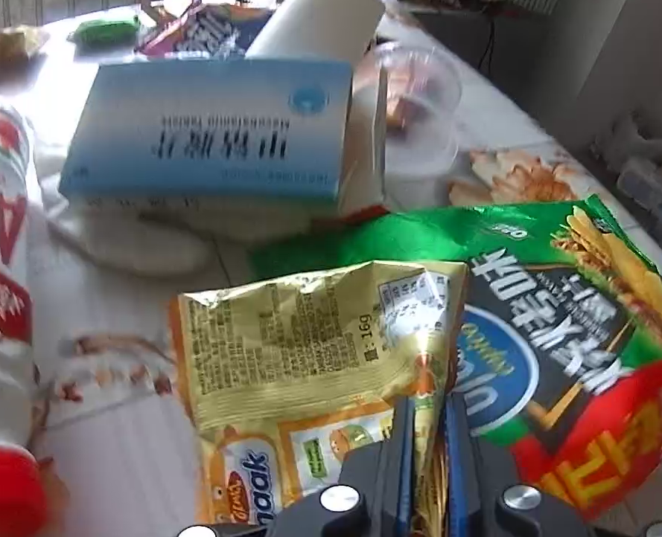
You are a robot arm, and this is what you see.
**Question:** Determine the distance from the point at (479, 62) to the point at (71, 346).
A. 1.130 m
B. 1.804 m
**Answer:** A. 1.130 m

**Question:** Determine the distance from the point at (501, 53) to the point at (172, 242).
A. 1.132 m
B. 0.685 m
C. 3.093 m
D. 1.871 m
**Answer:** A. 1.132 m

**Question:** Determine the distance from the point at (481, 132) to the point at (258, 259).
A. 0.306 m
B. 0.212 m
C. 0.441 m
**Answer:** B. 0.212 m

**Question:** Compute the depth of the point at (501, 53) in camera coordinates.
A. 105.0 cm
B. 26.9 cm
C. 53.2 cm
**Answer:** A. 105.0 cm

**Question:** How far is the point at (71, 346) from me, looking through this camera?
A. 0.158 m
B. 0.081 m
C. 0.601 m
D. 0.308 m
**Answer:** A. 0.158 m

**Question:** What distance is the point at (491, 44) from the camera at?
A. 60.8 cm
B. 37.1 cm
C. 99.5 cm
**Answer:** C. 99.5 cm

